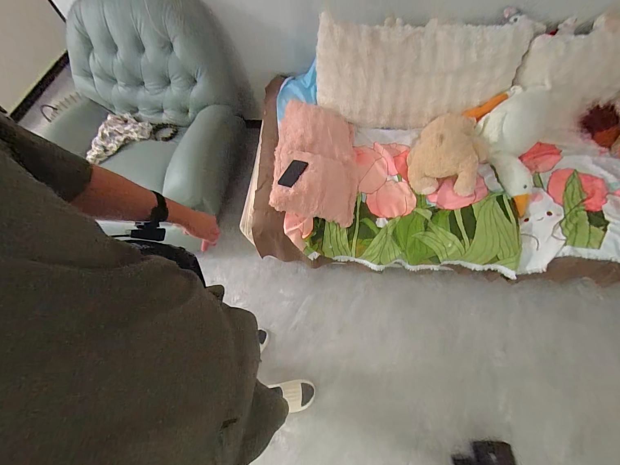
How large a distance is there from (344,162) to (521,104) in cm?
84.7

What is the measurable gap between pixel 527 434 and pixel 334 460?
887 mm

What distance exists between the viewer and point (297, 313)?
1540mm

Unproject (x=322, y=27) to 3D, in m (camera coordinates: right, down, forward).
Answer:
(0.058, -0.980, 1.306)

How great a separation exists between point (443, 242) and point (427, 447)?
0.940 meters

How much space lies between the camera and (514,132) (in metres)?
1.355

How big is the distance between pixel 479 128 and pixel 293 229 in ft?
3.515

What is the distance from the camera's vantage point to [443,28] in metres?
1.309

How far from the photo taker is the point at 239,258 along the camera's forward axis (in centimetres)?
170.3

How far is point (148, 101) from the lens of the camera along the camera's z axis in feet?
5.476

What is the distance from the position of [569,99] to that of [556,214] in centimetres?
64.0

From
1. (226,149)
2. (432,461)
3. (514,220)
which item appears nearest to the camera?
(432,461)

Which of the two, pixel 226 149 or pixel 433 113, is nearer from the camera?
pixel 433 113

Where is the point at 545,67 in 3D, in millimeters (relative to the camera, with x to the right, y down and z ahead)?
(1143, -803, 1327)

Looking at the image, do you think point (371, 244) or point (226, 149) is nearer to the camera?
point (371, 244)

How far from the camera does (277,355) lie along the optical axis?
1.455 metres

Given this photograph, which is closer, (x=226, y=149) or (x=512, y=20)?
(x=512, y=20)

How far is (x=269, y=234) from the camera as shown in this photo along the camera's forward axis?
131.2cm

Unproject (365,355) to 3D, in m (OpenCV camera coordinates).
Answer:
(0.289, 0.636, 1.415)

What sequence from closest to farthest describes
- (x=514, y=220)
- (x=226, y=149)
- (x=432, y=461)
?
(x=432, y=461)
(x=514, y=220)
(x=226, y=149)

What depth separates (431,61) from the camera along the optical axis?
4.398 ft

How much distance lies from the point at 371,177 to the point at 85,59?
6.378 ft

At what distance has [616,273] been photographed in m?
1.290
